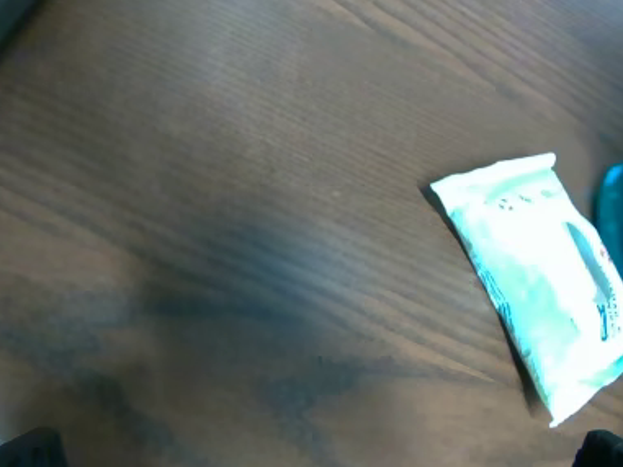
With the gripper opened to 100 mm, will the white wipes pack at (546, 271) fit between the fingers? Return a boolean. true
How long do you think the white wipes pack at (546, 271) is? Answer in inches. around 4.5 in
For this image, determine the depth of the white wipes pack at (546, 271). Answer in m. around 0.236 m
